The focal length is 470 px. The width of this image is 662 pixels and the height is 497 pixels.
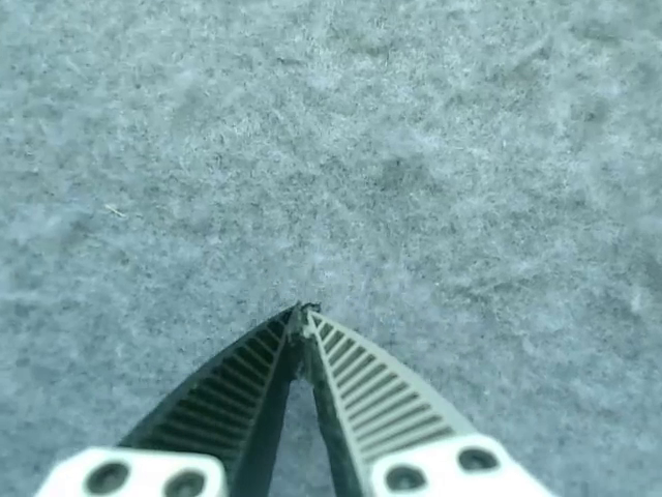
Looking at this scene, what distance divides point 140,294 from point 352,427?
81 millimetres

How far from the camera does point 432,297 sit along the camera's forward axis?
14.0 centimetres

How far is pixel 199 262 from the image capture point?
0.457ft

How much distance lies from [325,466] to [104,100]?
5.04 inches

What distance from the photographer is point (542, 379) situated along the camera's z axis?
138 mm

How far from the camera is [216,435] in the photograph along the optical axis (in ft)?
0.27

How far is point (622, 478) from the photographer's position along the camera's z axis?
13.6 cm

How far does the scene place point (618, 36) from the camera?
15.0cm

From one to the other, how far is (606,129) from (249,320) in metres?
0.12

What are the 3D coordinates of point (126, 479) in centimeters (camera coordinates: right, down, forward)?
(-3.0, 3.4, 6.9)

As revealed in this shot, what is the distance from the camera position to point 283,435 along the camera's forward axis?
13.5 centimetres

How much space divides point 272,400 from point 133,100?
0.10 metres

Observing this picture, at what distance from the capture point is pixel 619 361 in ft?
0.46

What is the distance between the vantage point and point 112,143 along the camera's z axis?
0.14 m

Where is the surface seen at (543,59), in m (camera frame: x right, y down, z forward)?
(0.068, -0.060, 0.149)

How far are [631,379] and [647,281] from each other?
0.03m

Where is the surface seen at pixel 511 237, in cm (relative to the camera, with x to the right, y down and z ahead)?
(5.5, -0.3, 14.2)
